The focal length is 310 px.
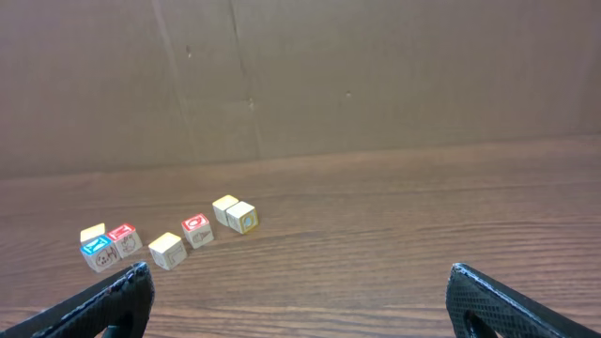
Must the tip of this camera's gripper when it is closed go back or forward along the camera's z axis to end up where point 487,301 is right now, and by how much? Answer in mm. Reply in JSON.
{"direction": "back", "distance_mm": 20}

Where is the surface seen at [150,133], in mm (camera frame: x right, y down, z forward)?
(-321, -74, 663)

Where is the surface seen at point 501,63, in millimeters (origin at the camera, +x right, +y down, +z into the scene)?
(355, -182, 525)

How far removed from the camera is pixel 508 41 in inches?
20.07

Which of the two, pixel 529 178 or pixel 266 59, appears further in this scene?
pixel 266 59

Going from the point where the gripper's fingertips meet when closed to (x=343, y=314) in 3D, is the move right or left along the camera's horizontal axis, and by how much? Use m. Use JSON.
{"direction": "right", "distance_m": 0.043}

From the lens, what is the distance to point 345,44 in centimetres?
54.2

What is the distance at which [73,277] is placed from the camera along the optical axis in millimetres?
388

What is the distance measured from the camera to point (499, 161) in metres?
0.514

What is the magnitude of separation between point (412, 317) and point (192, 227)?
0.280m

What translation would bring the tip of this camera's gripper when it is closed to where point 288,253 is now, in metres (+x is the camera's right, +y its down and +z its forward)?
(-0.011, 0.070, 0.281)

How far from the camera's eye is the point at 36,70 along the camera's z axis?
638mm

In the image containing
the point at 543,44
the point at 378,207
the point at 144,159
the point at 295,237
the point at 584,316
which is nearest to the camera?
the point at 584,316

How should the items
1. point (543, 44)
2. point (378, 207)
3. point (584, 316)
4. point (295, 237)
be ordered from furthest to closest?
1. point (543, 44)
2. point (378, 207)
3. point (295, 237)
4. point (584, 316)

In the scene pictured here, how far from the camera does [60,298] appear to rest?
1.174 ft

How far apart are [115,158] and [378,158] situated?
592 mm

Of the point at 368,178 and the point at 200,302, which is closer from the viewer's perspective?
the point at 200,302

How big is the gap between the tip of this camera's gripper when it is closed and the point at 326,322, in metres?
0.220

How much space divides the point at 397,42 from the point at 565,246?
15.10 inches

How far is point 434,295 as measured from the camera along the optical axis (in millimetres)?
294

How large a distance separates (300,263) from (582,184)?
0.411m

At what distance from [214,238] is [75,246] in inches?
8.52

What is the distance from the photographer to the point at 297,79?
0.578m

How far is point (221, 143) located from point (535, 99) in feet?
1.993

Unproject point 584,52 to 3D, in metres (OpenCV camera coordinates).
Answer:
(0.478, -0.193, 0.504)

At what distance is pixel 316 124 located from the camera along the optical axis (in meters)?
0.611

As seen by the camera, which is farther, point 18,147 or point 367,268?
point 18,147
